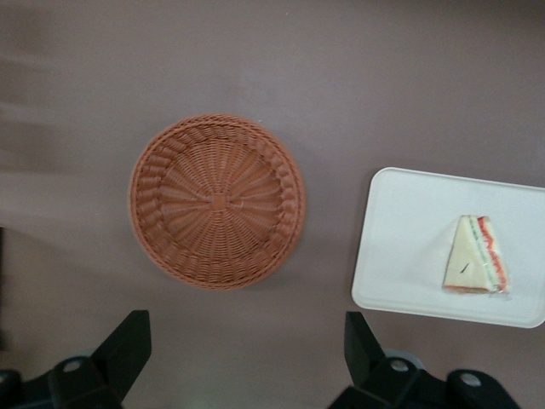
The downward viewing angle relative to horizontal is 82 degrees.
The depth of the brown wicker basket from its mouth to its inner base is 1.7 inches.
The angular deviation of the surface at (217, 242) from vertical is 89 degrees.
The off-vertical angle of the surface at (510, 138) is 90 degrees.
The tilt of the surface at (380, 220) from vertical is 89 degrees.
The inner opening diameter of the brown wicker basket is 10.8 inches.
